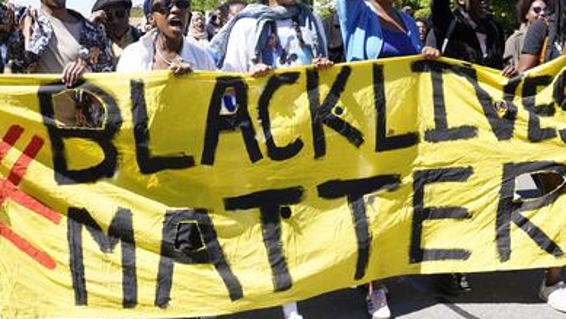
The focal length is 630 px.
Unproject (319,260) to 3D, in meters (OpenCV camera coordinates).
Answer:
(0.20, 0.55, 3.54)

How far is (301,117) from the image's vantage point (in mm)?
3522

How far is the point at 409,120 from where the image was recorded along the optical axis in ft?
12.2

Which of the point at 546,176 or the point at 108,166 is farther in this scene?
the point at 546,176

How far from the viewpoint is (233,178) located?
3.42 m

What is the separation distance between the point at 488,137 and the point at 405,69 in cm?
66

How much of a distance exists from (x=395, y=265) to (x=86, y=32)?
7.27ft

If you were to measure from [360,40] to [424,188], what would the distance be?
3.15ft

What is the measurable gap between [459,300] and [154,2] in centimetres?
252

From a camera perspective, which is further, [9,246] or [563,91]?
[563,91]

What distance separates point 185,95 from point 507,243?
6.91ft

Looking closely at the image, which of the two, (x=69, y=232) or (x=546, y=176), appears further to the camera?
(x=546, y=176)

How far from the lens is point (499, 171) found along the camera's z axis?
12.6 ft

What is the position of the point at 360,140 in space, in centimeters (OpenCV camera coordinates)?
(44, -11, 363)

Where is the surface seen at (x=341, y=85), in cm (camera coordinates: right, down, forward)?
(33, -42, 359)

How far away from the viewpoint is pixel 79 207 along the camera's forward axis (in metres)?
3.23

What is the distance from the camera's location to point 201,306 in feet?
10.9

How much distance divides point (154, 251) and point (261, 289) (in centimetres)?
60

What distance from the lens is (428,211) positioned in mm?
3779

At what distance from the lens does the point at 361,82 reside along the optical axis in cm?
362

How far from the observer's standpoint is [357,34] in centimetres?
380
